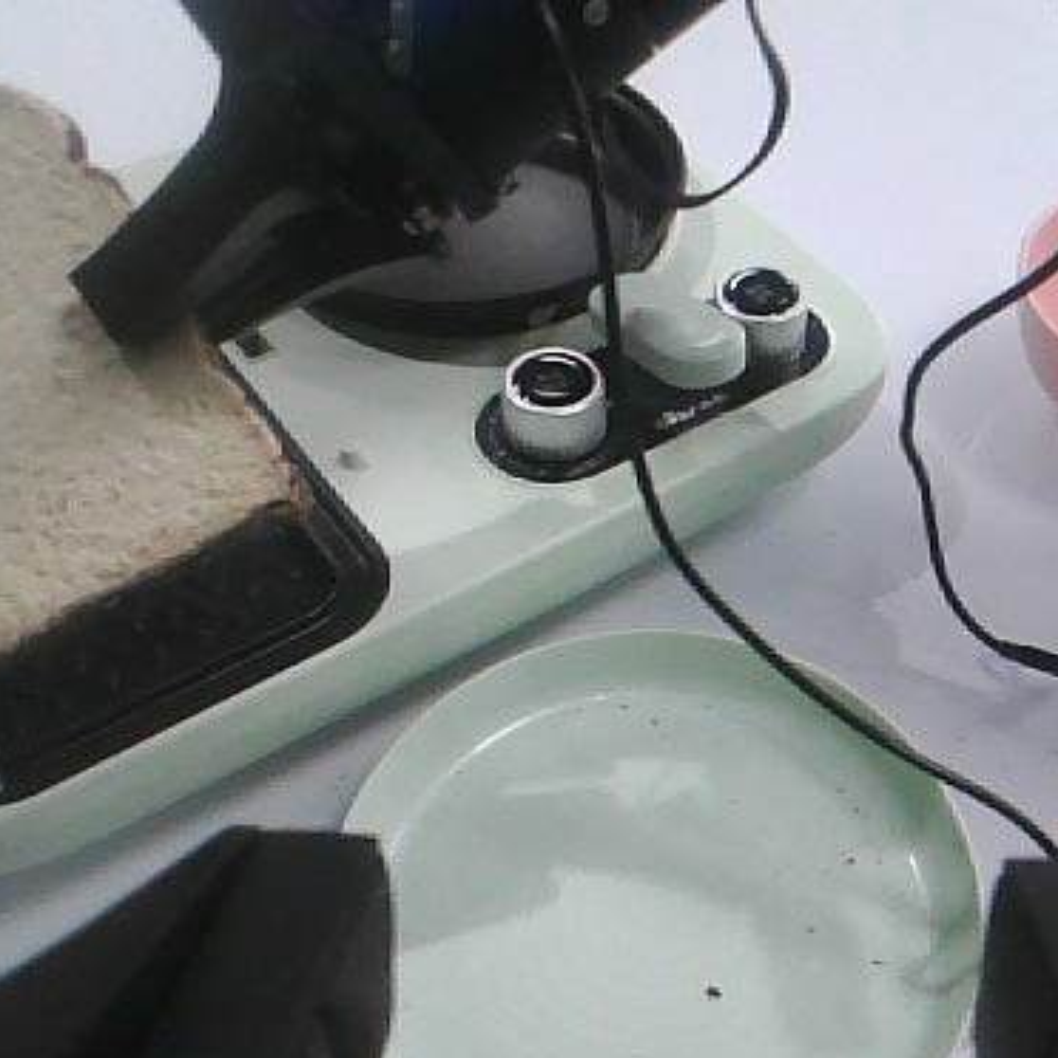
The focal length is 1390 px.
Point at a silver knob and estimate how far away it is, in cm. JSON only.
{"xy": [550, 410], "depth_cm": 43.1}
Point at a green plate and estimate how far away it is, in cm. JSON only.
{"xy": [689, 925], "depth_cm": 40.4}
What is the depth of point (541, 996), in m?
0.388
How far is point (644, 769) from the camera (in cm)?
43.7
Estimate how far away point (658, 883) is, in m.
0.412
